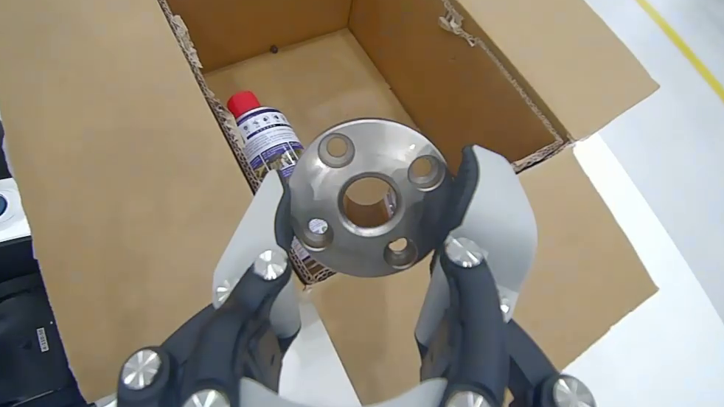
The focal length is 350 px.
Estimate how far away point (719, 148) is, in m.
1.496
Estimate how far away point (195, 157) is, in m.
0.221
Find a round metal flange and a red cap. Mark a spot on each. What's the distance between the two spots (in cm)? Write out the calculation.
Round metal flange: at (383, 233), depth ≈ 11.7 cm
Red cap: at (245, 106), depth ≈ 36.5 cm
Offset across the image ≈ 15.4 cm
Depth offset = 36.5 − 11.7 = 24.8 cm
Straight-line distance = √(offset across the image² + depth offset²) = √(15.4² + 24.8²) = 29.2 cm
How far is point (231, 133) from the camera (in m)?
0.242
